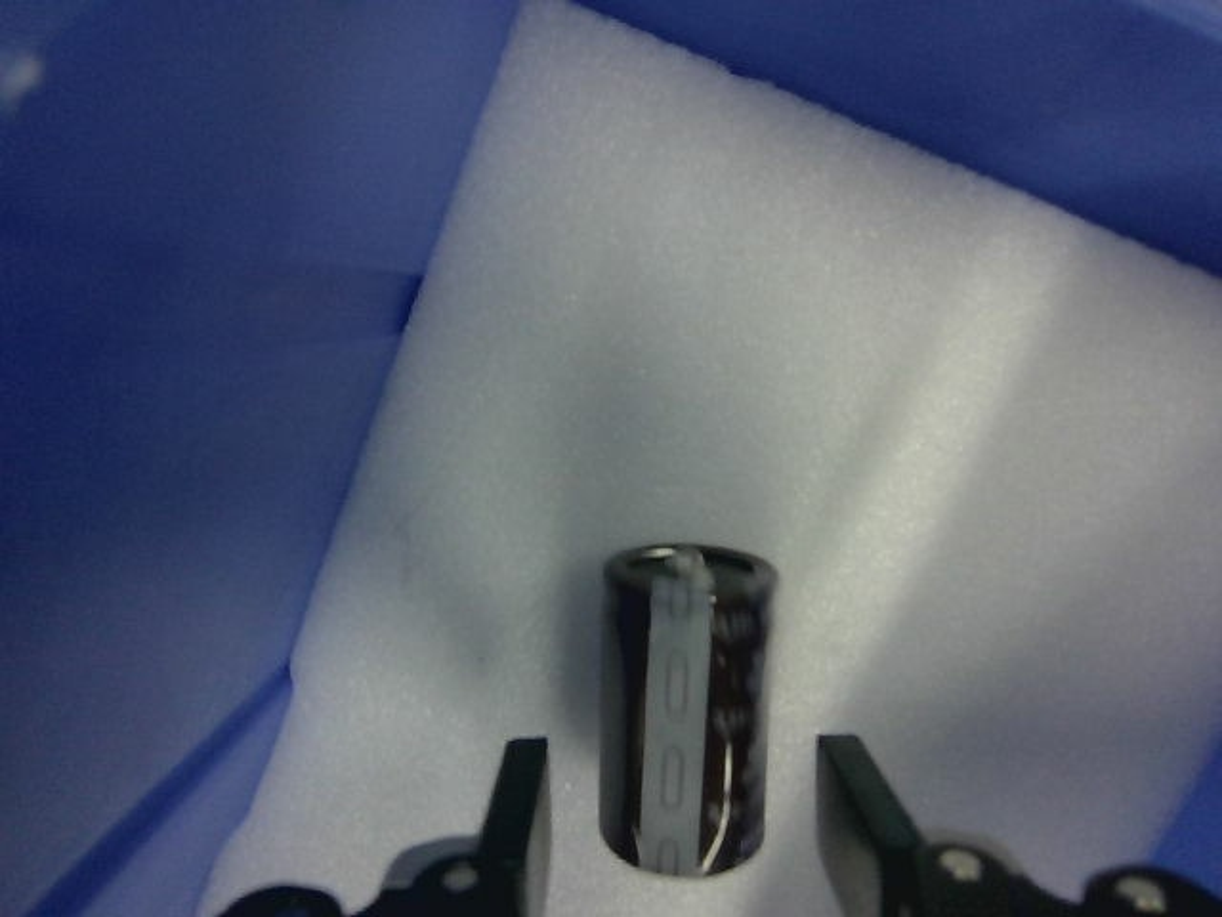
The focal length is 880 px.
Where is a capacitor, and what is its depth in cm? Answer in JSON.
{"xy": [690, 606], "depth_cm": 15.7}
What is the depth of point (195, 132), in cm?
8.1
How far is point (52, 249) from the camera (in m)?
0.07
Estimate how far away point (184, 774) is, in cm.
14.5
